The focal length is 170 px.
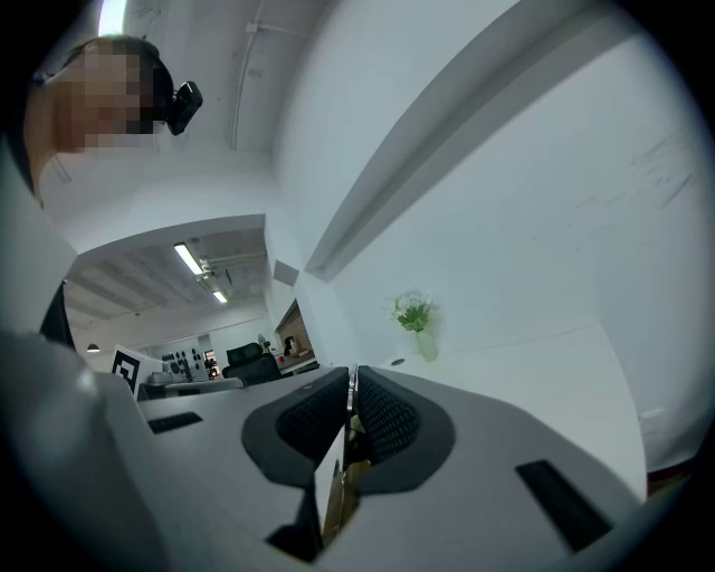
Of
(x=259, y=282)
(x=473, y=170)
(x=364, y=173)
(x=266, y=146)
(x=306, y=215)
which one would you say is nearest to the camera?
(x=473, y=170)

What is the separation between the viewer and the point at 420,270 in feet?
2.092

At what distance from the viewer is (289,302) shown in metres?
2.327

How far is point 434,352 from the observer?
1.921ft

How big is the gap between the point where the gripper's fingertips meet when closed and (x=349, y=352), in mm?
1229

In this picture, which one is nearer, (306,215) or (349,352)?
(306,215)

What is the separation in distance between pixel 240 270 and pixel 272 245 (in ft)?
11.501

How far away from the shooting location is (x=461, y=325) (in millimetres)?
533

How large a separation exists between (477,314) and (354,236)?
0.719 meters

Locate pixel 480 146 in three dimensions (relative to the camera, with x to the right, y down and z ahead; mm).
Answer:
(362, -402, 344)

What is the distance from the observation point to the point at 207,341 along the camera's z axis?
4.602 m

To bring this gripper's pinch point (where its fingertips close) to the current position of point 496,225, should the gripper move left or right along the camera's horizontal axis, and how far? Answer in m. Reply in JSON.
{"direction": "right", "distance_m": 0.400}

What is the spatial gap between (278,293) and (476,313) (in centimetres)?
309.4

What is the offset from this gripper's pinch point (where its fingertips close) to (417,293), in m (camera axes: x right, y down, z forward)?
(0.216, -0.022, 0.460)

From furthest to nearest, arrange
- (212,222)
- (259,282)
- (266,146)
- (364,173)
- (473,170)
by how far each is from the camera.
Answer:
(259,282) > (266,146) > (212,222) > (364,173) > (473,170)

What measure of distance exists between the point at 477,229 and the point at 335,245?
33.30 inches

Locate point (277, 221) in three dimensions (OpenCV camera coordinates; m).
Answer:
(-0.702, -0.554, 1.364)

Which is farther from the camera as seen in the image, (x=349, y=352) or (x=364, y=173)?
(x=349, y=352)

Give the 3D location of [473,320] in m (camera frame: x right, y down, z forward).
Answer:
(0.389, 0.120, 0.496)

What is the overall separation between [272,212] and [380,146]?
126.8 centimetres

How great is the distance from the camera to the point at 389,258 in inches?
30.01

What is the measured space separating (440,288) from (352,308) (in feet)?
2.182

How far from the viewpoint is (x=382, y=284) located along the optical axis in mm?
837

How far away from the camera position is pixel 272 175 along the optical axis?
157.1 centimetres

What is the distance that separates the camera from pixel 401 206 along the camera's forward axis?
639 mm

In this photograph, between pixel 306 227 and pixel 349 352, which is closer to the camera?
pixel 306 227

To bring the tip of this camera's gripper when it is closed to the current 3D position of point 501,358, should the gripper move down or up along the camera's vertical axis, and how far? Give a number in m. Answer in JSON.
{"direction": "down", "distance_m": 0.156}
